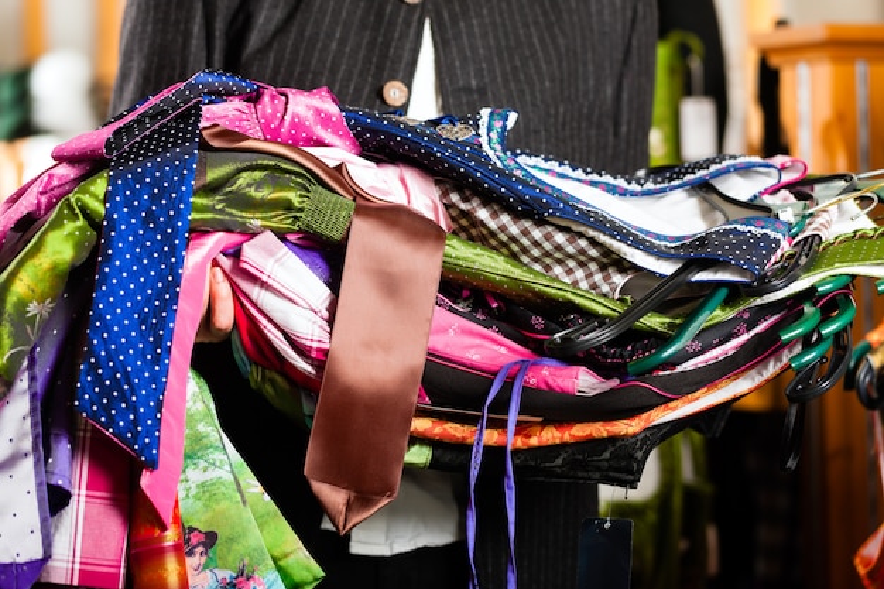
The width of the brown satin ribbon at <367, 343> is 0.08 metres.
